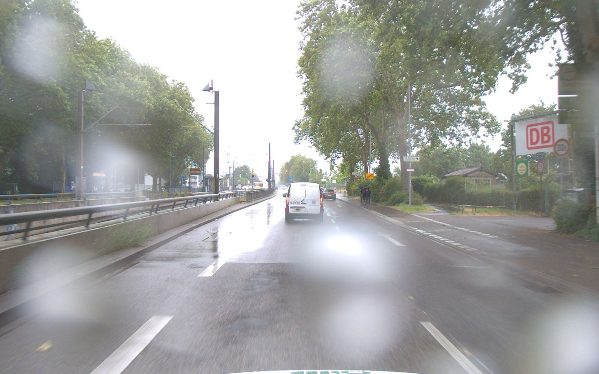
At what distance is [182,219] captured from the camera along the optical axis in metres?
18.1

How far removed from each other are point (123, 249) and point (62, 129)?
4531 cm

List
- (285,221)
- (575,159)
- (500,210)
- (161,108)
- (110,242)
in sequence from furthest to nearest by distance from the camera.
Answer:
(161,108), (500,210), (285,221), (575,159), (110,242)

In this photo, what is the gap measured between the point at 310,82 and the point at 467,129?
47.7ft

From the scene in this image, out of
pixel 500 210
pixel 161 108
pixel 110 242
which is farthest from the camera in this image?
pixel 161 108

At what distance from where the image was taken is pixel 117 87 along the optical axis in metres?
56.5

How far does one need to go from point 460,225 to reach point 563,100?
295 inches

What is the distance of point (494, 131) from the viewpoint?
42.7 m

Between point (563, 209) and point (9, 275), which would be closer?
point (9, 275)

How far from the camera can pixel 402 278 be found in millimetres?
8750

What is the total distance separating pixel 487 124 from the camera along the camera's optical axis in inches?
1681

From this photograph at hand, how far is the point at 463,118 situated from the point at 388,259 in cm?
3487

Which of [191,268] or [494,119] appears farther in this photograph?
[494,119]

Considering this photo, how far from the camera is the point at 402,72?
999 inches

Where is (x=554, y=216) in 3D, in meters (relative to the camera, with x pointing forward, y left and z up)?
(16.61, -8.26, -1.03)

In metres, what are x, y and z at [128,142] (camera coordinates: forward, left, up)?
(65.90, 23.09, 5.12)

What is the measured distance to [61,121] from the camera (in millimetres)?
58401

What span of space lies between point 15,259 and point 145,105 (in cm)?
5326

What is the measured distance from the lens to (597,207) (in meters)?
14.6

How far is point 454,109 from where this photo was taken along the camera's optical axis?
40.5m

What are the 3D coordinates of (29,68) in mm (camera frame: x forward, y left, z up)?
(40231, 21927, 8783)

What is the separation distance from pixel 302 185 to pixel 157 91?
55616mm

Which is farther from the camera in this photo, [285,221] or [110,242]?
[285,221]
